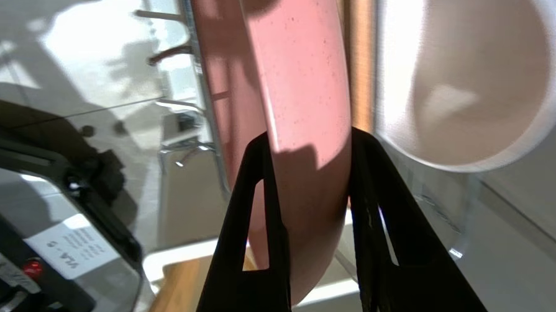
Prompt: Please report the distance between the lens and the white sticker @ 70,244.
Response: 61.8 cm.

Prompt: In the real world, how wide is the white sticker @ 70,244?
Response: 9.7 cm.

